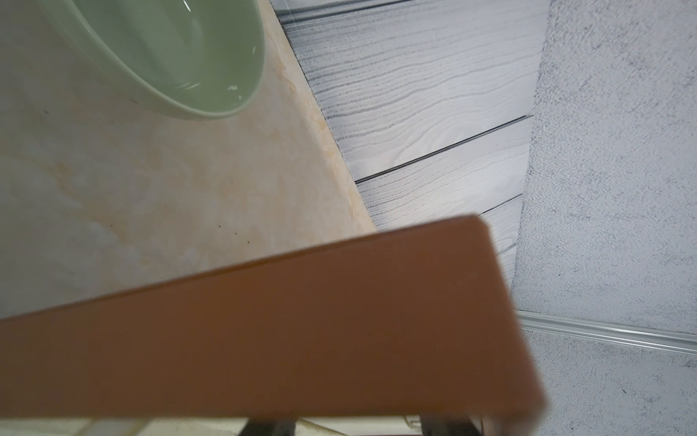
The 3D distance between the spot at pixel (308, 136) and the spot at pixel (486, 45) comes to 8.2 inches.
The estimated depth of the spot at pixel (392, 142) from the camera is 15.2 inches.
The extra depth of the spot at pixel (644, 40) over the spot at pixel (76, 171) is 3.7 inches.
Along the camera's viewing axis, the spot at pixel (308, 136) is 13.1 inches out.
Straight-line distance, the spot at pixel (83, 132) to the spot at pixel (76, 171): 0.8 inches.
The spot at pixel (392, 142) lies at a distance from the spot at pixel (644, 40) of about 9.8 inches.
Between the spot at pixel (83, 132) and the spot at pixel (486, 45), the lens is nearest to the spot at pixel (83, 132).
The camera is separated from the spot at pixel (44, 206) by 5.5 inches.
